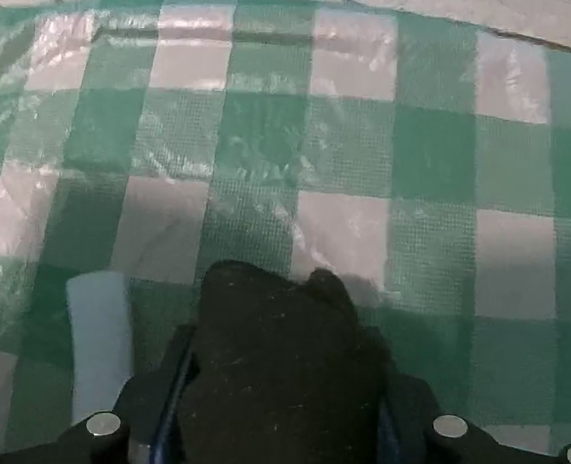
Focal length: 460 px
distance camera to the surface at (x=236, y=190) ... 15 cm
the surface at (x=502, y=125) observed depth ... 15 cm
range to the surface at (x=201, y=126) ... 15 cm
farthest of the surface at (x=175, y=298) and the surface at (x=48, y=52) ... the surface at (x=48, y=52)
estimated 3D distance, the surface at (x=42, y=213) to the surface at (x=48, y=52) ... 7 cm
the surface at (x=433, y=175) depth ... 15 cm
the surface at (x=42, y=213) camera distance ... 15 cm
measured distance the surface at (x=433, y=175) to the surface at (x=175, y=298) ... 9 cm
